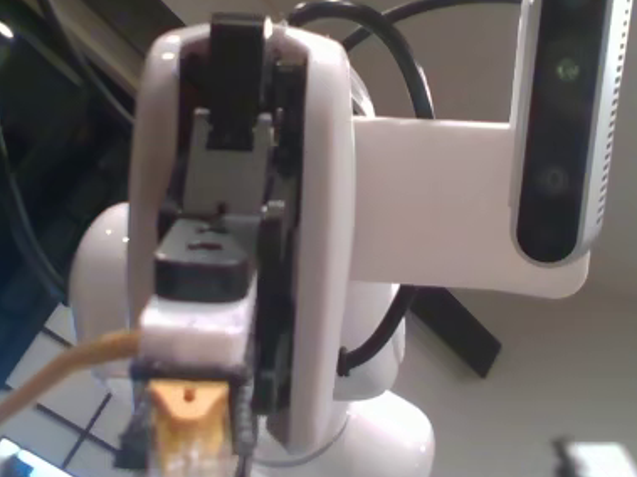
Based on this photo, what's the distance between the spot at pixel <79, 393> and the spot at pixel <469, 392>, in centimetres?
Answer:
152.8 centimetres
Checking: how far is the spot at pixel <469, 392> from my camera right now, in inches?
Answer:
140.5 inches
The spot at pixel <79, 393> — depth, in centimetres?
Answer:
252.7 centimetres
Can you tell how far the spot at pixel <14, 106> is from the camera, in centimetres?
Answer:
289.5 centimetres
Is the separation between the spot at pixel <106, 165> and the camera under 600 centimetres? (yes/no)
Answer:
yes
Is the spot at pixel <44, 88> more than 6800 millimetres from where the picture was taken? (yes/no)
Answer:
no
